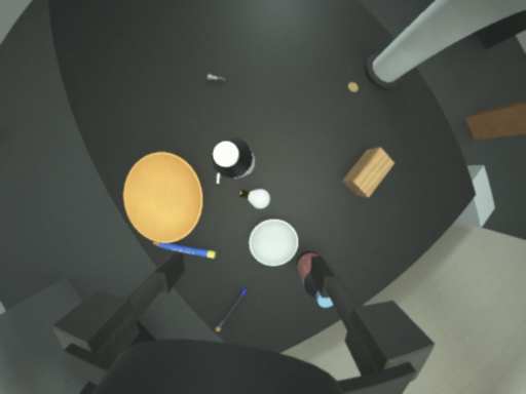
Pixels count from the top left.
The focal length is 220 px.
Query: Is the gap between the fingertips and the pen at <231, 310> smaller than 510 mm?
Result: yes
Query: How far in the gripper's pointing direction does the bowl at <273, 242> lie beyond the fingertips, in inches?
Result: 10.7 in or so.
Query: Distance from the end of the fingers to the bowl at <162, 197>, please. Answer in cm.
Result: Close to 33.7 cm.
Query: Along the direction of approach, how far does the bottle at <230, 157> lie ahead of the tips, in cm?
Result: Approx. 11.4 cm.
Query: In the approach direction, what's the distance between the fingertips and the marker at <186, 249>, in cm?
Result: Something like 26.3 cm.
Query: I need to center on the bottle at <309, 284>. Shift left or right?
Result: It's right for the bottle at <309, 284>.
